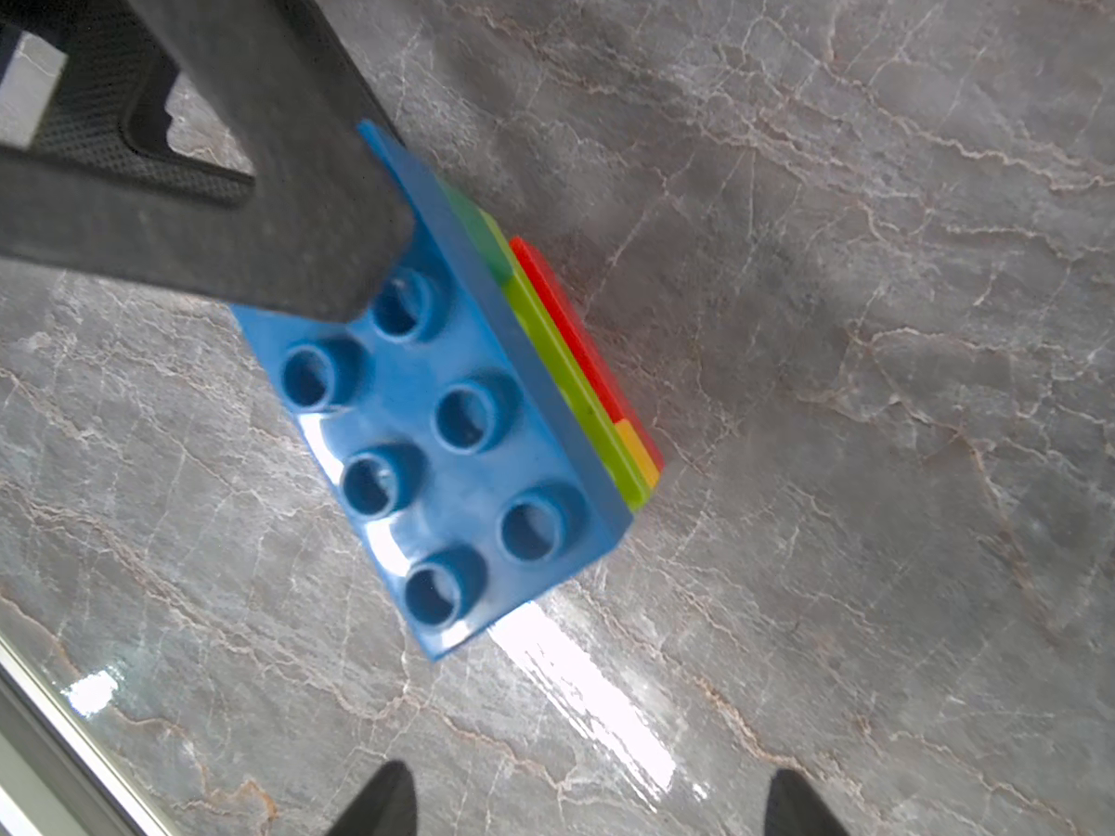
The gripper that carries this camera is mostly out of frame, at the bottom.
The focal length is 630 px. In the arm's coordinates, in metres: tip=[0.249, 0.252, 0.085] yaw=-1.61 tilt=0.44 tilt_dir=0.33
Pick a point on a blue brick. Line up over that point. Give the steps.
Blue brick: pixel (466, 474)
Where the gripper would land: (631, 633)
Error right in the image ≈ -0.017 m
Error up in the image ≈ 0.047 m
Image right, in the arm's axes = (cos(yaw), sin(yaw)) = (cos(-1.61), sin(-1.61)) = (-0.039, -0.999)
Image up, in the arm's axes = (-sin(yaw), cos(yaw)) = (0.999, -0.039)
Move = error right × image right + error up × image up = -0.017 × (-0.039, -0.999) + 0.047 × (0.999, -0.039) = (0.048, 0.015) m
Target = tip + move = (0.249, 0.252) + (0.048, 0.015) = (0.297, 0.267) m
Length of the move = √(0.048² + 0.015²) = 0.050 m
Lined up before moving (within 0.02 m)? 0.050 ≥ 0.02, so no
